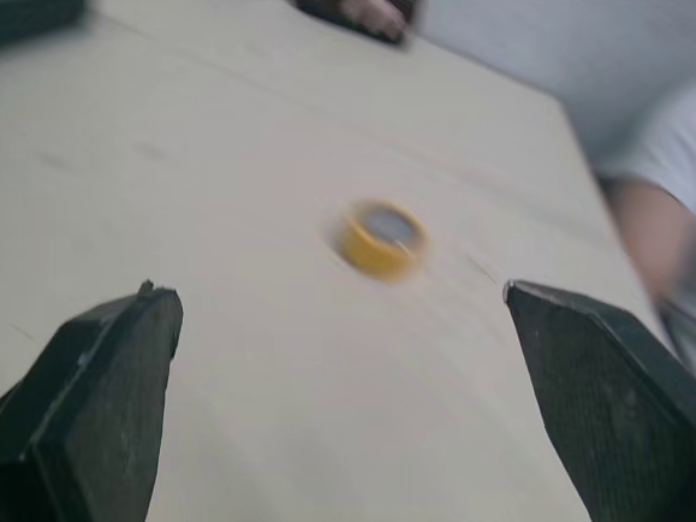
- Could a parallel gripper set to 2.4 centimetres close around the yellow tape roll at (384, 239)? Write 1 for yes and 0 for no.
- 0
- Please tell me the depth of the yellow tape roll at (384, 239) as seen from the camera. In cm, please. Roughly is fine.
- 26 centimetres
